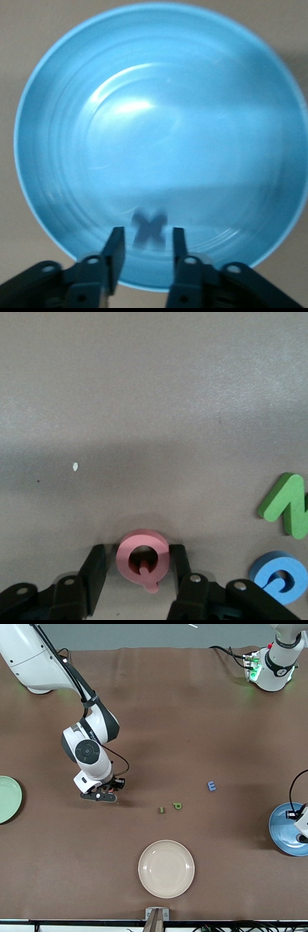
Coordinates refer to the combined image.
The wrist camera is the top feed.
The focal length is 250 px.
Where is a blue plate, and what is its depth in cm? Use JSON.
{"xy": [52, 128], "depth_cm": 18.0}
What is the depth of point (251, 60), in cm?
14.4
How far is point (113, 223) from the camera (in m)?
0.201
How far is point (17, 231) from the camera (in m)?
0.224
